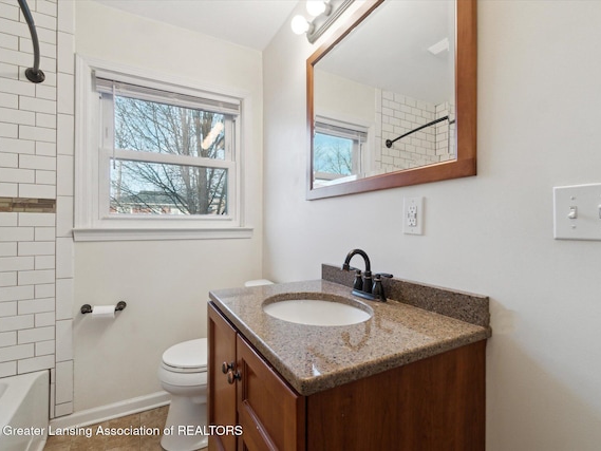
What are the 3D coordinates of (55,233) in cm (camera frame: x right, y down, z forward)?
(-133, 5, 164)

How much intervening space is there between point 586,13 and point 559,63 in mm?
95

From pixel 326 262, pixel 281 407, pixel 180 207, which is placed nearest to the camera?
pixel 281 407

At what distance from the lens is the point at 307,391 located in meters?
0.52

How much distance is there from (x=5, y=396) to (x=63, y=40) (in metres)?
1.83

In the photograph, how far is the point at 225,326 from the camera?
0.98 meters

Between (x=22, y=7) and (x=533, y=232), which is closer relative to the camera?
(x=533, y=232)

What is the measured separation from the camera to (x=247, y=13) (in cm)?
181

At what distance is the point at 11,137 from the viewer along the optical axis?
1554mm

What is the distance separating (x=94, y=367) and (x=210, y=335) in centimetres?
109

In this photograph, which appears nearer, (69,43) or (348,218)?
(348,218)

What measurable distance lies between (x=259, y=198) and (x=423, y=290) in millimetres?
1519

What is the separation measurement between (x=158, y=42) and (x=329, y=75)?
1.23 m

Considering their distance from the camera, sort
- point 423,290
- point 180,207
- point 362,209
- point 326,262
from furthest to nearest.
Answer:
point 180,207, point 326,262, point 362,209, point 423,290

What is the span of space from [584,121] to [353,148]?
789mm

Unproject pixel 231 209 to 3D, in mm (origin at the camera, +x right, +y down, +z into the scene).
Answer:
(-501, -117, 2183)

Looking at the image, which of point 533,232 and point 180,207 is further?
point 180,207

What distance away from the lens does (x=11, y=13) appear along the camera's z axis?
1560mm

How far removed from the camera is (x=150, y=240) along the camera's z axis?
1.87m

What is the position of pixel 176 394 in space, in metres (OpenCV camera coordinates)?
(-0.61, 0.84, 1.48)

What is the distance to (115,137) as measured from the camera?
73.4 inches

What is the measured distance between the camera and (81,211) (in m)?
1.70

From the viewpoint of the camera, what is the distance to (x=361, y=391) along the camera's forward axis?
0.58 metres
